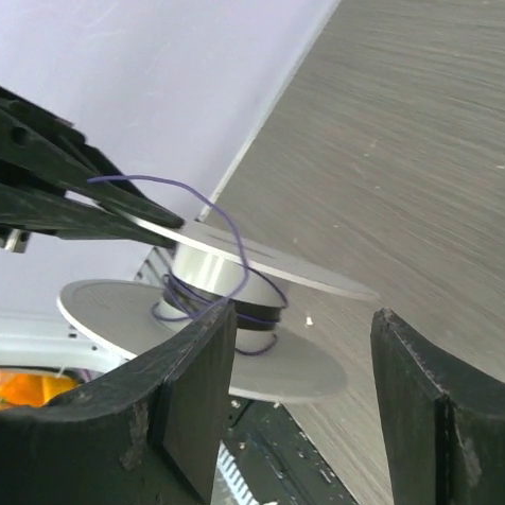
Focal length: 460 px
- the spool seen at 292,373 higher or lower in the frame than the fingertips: lower
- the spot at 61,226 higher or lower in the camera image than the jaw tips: higher
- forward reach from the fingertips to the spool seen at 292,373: 4.3 centimetres
